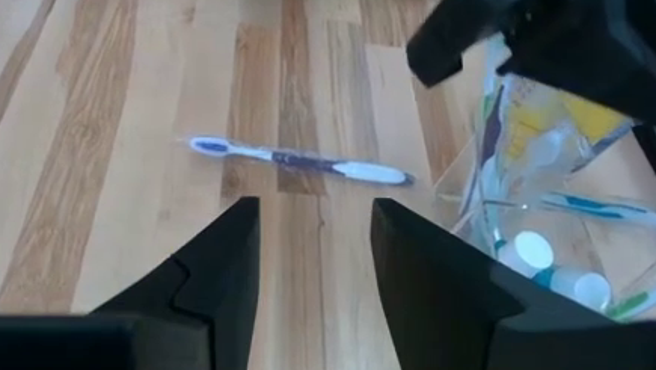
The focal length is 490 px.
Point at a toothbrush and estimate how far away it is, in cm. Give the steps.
Pixel: (217, 147)
Endpoints: (189, 142), (413, 180)
Size in pixels = √((413 - 189)² + (180 - 142)²) = 227 px
Actual size ≈ 18.9 cm
Depth = focal length · actual size / size in pixels = 490 · 18.9 / 227 = 40.8 cm
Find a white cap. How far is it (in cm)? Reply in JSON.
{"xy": [527, 254], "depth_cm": 27.2}
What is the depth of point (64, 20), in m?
0.46
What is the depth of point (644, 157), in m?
0.47
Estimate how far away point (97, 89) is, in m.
0.42
